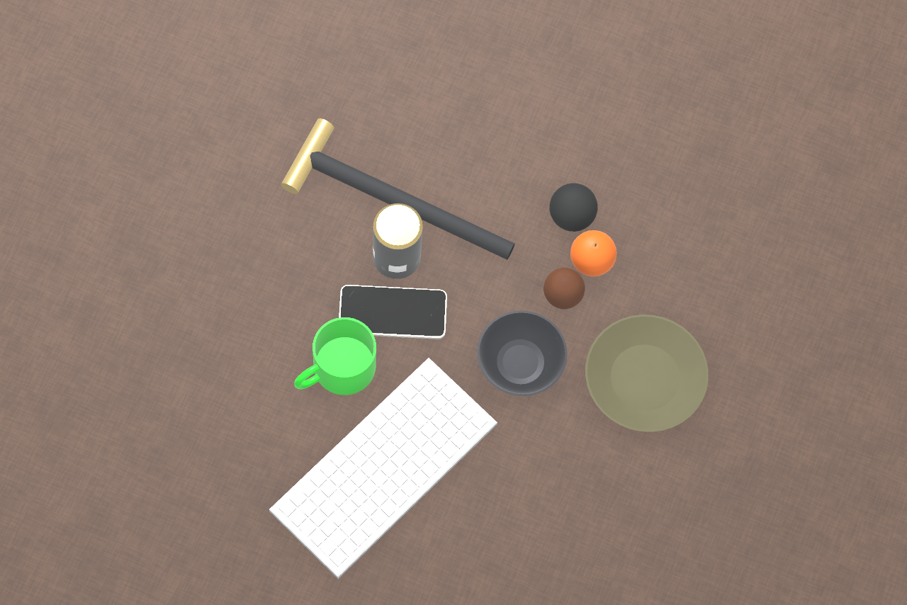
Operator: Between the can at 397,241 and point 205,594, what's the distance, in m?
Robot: 0.53 m.
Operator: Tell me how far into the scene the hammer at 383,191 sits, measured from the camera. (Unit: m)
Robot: 3.47 m.
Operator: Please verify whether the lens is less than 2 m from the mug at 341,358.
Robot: Nope.
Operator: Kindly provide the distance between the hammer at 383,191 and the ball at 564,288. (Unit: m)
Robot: 0.29 m.
